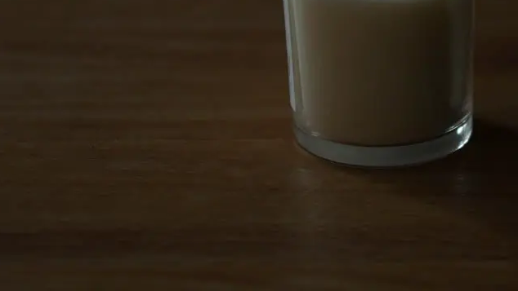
### What's the physical length of the glass base? Use cm.
6.4 centimetres

### Give the depth of the clear glass tumbler relative to the camera. Use cm.
64.0 centimetres

